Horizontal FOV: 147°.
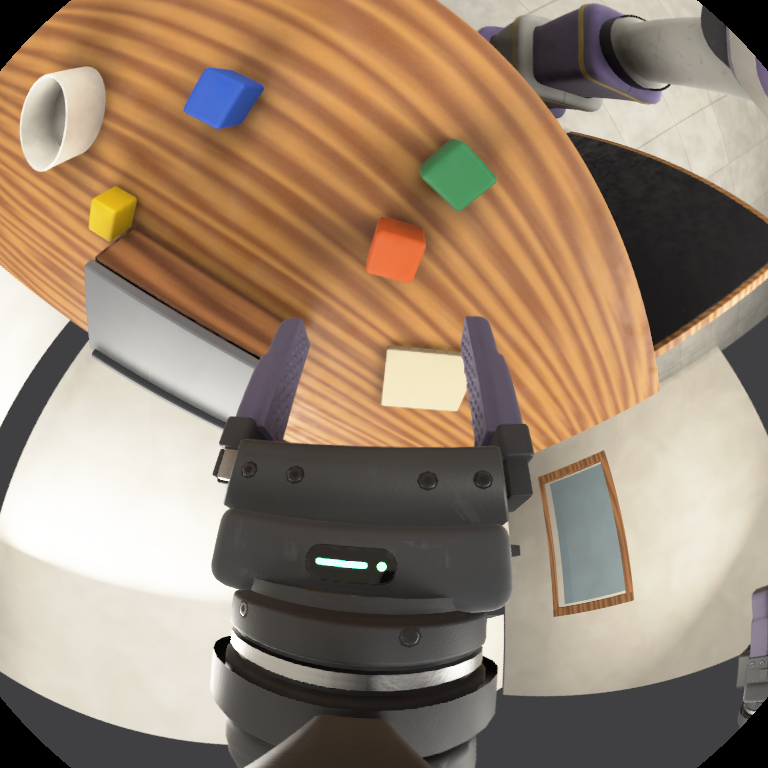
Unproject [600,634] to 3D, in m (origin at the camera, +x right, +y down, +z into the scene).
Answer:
(1.759, 2.036, 1.341)

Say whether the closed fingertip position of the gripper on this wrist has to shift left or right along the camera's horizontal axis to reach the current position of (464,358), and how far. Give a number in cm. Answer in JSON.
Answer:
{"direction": "right", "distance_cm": 3.3}

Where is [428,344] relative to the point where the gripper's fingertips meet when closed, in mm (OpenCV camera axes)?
(46, -17, 176)

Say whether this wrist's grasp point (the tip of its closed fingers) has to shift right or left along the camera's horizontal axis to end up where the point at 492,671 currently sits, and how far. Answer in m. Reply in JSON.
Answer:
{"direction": "right", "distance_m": 0.028}

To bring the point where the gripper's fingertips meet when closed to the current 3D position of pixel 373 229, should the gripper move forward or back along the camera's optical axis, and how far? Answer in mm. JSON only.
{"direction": "forward", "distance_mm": 84}

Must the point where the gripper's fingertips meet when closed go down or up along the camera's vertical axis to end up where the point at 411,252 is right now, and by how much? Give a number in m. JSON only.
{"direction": "up", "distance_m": 0.067}

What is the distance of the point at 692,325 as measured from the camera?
0.973 feet

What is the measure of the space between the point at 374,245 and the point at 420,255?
0.106 ft

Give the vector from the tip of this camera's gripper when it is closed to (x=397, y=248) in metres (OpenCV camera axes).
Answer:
(0.010, -0.069, 0.061)

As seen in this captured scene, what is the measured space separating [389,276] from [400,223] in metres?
0.042

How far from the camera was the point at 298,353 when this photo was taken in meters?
0.121

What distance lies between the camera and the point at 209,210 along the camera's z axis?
0.632 ft

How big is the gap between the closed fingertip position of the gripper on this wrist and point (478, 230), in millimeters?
145

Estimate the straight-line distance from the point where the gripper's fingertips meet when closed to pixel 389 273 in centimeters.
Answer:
9.5

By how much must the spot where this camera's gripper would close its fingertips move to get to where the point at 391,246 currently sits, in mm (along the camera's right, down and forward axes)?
(6, -70, 60)

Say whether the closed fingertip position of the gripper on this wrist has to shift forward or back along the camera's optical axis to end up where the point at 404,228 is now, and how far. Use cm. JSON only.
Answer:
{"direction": "forward", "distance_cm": 6.6}

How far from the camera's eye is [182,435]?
4.756ft

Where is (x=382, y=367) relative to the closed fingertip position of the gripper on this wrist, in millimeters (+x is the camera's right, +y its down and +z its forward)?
(-1, 5, 207)

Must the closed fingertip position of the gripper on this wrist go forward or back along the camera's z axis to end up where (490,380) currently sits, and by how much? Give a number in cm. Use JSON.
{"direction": "back", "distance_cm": 3.3}

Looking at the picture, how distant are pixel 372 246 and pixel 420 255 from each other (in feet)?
0.110
